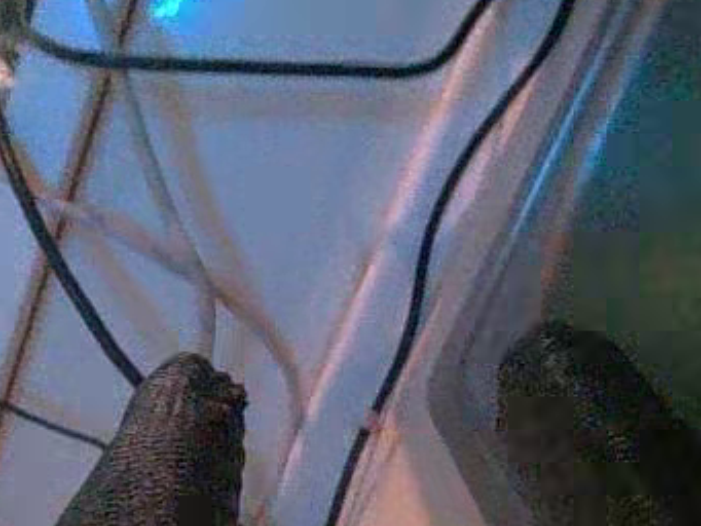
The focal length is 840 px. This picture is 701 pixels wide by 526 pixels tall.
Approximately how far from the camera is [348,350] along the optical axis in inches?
17.89

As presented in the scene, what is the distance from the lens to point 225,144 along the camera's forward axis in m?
0.424

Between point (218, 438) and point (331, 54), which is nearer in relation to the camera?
point (218, 438)

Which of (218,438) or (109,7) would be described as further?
(109,7)

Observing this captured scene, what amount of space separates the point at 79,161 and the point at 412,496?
0.225 meters

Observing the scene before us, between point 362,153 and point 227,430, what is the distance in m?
0.359

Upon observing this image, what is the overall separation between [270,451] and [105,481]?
1.382 feet

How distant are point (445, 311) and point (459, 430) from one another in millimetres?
80

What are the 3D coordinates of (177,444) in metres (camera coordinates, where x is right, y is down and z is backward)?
(-0.016, 0.017, -0.076)

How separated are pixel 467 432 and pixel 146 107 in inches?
8.63

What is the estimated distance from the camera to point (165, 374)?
0.307 feet

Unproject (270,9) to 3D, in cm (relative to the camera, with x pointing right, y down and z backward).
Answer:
(-3.9, -12.1, -41.1)

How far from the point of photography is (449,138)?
0.427m

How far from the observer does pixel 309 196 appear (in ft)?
1.446

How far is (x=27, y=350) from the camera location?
425 millimetres

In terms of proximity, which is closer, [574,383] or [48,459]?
[574,383]

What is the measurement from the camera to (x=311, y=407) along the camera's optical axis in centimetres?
46.9

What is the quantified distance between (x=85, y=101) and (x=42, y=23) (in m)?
0.038

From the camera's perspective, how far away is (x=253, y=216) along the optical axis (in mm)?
439

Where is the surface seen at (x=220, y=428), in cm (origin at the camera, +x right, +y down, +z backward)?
(-1.3, 1.7, -8.5)

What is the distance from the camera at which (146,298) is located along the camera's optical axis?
0.436 meters
